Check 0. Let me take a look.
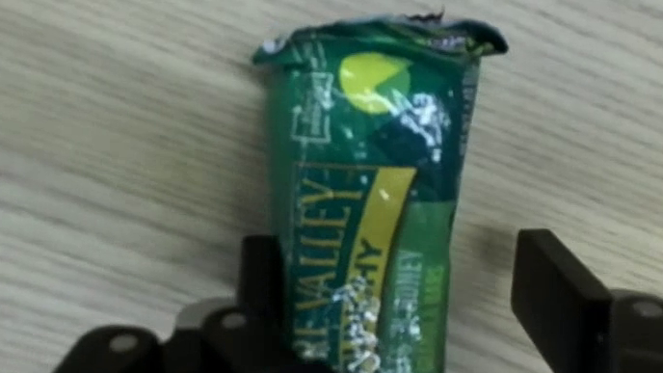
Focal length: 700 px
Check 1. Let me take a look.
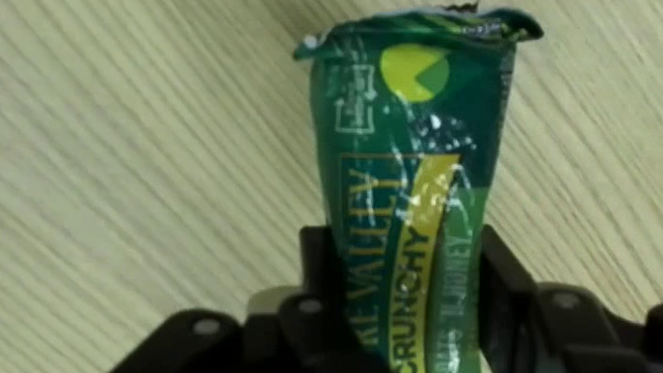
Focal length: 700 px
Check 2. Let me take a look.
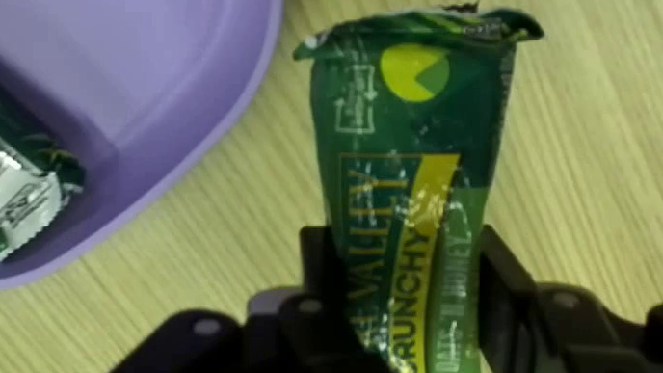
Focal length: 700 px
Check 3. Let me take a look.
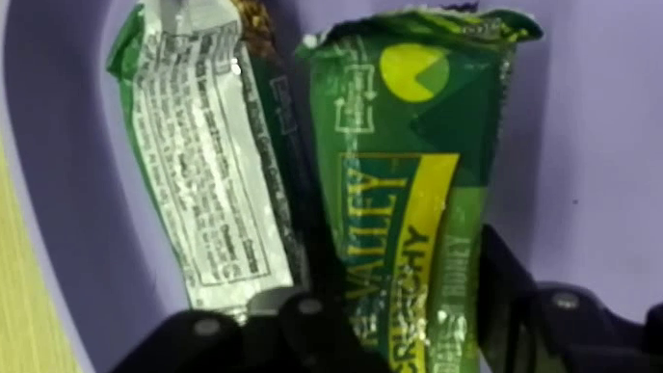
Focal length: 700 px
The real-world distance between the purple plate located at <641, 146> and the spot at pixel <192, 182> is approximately 11.1 centimeters.
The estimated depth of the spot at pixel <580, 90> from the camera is 18.1 centimeters.
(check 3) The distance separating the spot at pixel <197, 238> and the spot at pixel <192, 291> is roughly 1.5 centimeters.
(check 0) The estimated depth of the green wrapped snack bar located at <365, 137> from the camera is 14.3 centimeters.
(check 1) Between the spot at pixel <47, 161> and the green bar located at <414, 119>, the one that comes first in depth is the green bar located at <414, 119>.
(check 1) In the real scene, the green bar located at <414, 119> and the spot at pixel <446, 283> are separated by 3.7 centimeters, point to point.
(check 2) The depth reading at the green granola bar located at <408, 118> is 14.1 centimeters.
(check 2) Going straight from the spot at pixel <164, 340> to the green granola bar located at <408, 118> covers 6.4 centimeters.
